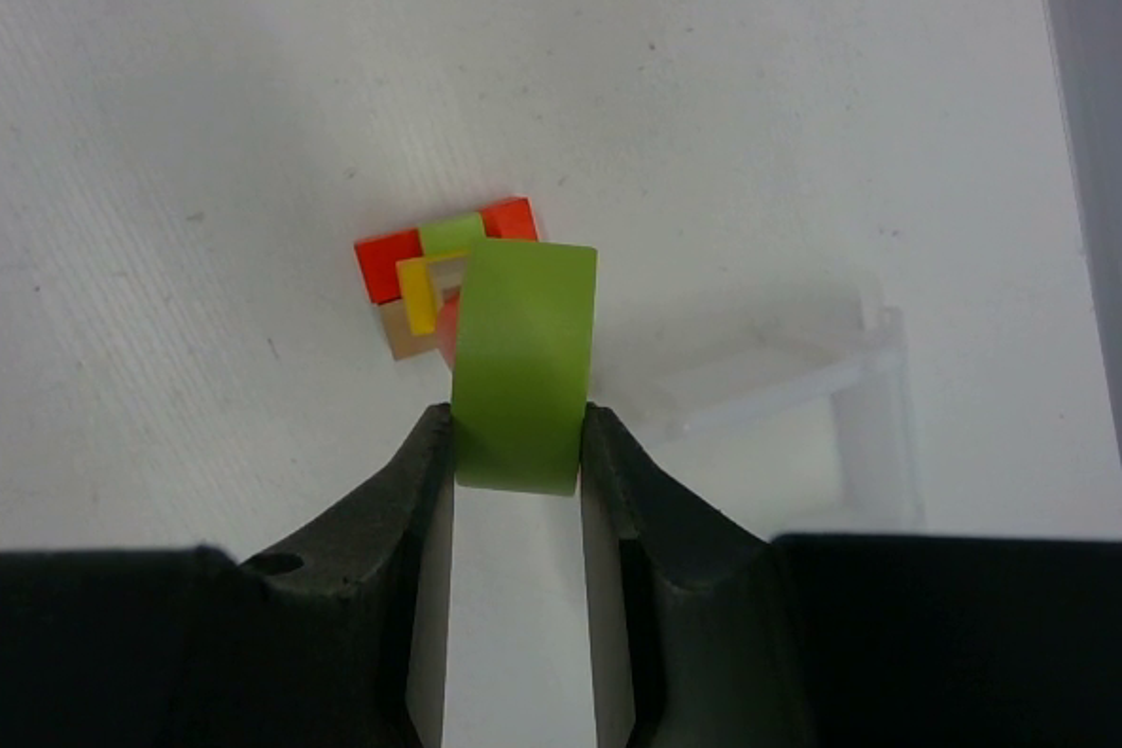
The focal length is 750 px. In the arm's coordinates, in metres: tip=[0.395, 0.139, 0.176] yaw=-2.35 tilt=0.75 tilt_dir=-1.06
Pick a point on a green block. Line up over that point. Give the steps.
Green block: at (521, 351)
Where the gripper would land: (524, 404)
Offset right in the picture ~ -0.003 m
Offset up in the picture ~ 0.013 m
Picture right, in the arm's axes = (cos(yaw), sin(yaw)) = (cos(-2.35), sin(-2.35)) = (-0.703, -0.711)
Picture up, in the arm's axes = (-sin(yaw), cos(yaw)) = (0.711, -0.703)
Move = offset right * picture right + offset up * picture up = -0.003 * (-0.703, -0.711) + 0.013 * (0.711, -0.703) = (0.011, -0.007) m
Goal = tip + move = (0.395, 0.139) + (0.011, -0.007) = (0.406, 0.132) m
Distance to move = sqrt(0.011**2 + (-0.007)**2) = 0.013 m
Lined up before the move (within 0.02 m)? 0.013 < 0.02, so yes
